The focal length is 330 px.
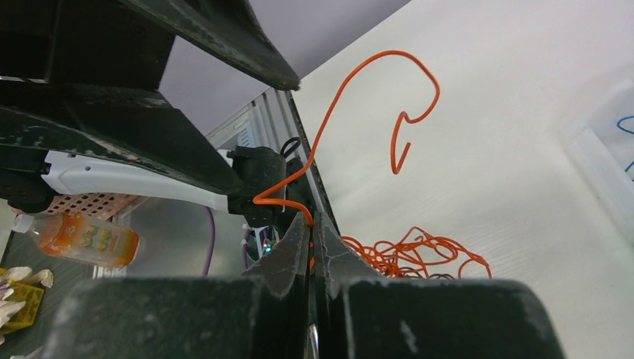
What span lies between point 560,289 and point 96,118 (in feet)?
1.263

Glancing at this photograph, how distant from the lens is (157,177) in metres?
0.369

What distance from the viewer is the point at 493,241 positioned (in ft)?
1.161

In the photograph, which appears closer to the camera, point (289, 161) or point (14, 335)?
point (289, 161)

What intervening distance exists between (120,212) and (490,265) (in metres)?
0.795

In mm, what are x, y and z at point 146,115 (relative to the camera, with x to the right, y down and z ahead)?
(-79, -29, 151)

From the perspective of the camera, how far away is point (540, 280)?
1.044 ft

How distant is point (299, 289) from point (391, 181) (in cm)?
39.9

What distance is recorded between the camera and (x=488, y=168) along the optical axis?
1.276ft

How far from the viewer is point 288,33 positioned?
0.617 m

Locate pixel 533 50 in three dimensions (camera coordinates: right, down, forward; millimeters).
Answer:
(278, -166, 422)

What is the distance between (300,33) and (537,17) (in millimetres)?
379

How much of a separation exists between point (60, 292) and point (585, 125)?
10.564 ft

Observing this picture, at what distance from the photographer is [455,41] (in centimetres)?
49.3

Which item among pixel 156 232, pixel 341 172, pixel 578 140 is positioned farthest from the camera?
pixel 156 232

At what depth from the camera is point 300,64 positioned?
2.217ft

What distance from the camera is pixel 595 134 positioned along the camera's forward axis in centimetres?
32.4

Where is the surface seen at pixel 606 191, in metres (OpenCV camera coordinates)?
(0.261, 0.011, 0.297)

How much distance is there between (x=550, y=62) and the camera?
404 mm

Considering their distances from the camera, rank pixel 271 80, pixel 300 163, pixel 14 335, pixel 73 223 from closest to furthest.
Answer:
pixel 271 80
pixel 300 163
pixel 73 223
pixel 14 335

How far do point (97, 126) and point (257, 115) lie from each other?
0.553 metres

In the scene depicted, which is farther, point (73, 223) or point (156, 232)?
point (156, 232)

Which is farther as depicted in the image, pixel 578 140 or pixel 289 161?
pixel 289 161
